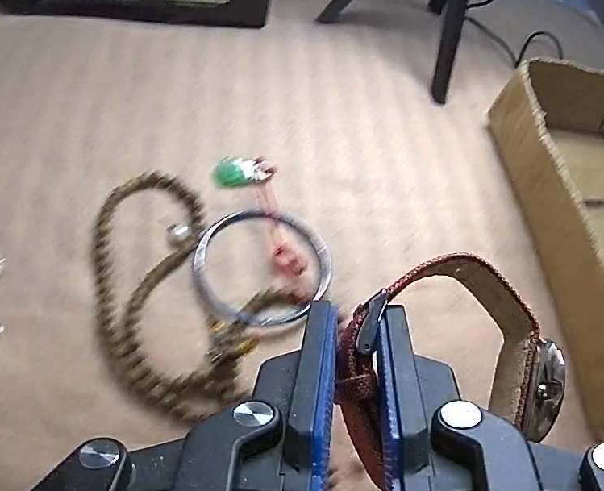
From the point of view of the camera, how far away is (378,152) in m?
0.324

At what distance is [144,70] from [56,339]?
19.5 centimetres

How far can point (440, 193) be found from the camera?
315mm

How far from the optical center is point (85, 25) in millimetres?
333

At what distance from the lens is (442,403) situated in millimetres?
81

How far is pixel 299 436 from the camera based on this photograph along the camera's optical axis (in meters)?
0.074

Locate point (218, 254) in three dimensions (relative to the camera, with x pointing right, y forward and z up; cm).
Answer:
(-4.5, 26.5, -0.5)

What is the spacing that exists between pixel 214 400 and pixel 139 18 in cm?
29.0

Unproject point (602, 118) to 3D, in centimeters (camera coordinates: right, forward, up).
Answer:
(26.3, 36.8, 10.7)

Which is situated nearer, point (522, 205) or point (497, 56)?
point (522, 205)

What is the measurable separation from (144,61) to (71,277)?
17.0 centimetres

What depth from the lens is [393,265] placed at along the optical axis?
0.920ft

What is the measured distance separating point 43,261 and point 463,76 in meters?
0.350

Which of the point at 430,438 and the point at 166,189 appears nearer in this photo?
the point at 430,438

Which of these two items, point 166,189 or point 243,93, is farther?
point 243,93

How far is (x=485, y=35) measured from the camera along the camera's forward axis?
17.08 inches

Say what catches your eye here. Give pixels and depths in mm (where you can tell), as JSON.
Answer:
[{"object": "green pendant", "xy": [235, 173], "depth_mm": 289}, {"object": "open cardboard box", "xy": [521, 135], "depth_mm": 304}, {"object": "wristwatch", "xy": [501, 321], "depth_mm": 136}, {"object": "blue bangle", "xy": [263, 272]}, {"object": "long brown bead necklace", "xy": [126, 305]}]

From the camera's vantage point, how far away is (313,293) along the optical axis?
263 mm
